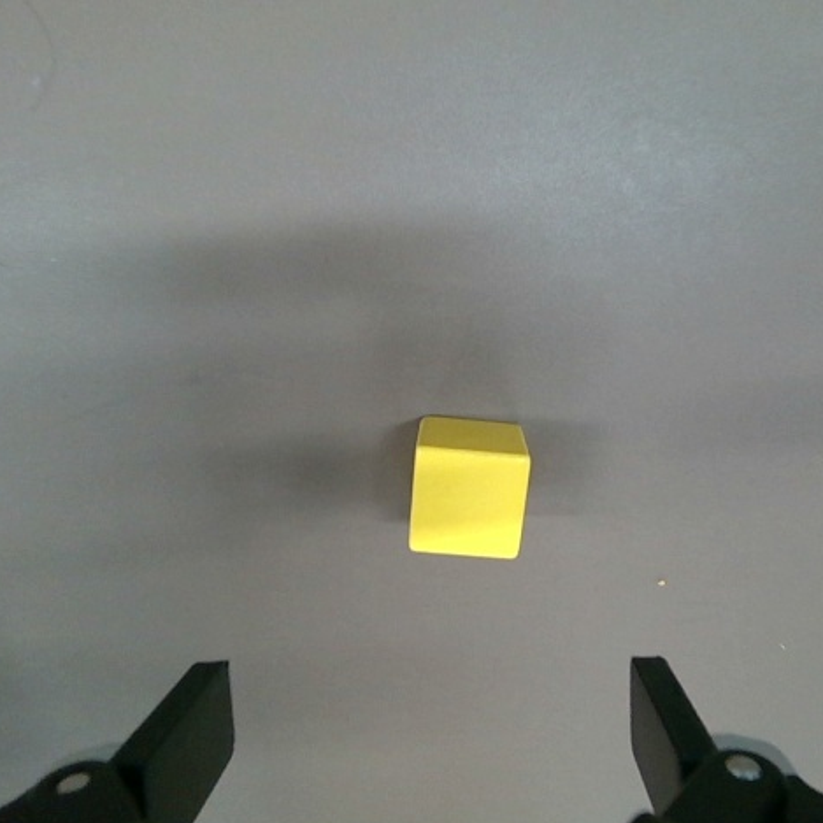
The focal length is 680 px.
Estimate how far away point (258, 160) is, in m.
0.30
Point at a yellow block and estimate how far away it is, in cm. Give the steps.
Pixel: (469, 464)
Opposite edges: (464, 555), (475, 421)
Apparent size = √((475 − 464)² + (555 − 421)²) = 134 px
Real size ≈ 6.2 cm
Distance = focal length × real size / apparent size = 680 × 6.2 / 134 = 31.5 cm
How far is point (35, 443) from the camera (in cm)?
33.1
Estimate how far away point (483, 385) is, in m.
0.33
